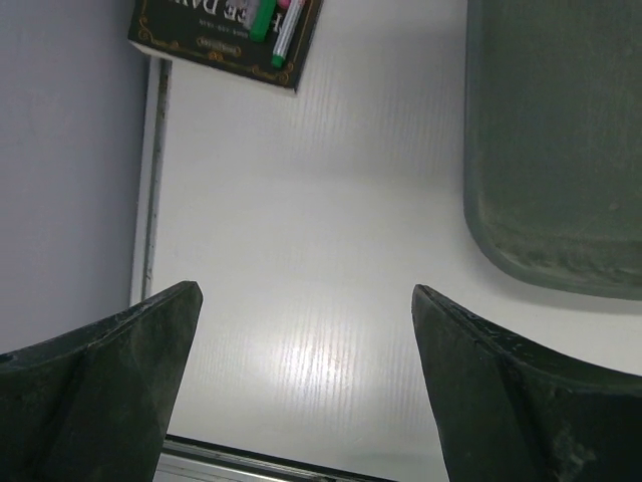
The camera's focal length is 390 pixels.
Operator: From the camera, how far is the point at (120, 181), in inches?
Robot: 14.4 inches, roughly.
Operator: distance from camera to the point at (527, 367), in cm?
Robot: It's about 8.5 centimeters away.
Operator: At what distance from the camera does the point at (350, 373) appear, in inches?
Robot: Roughly 13.6 inches.
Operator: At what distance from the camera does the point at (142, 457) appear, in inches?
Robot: Roughly 3.5 inches.
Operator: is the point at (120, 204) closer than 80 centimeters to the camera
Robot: Yes
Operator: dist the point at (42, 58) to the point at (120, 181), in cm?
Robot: About 12.1 centimeters, straight-line.
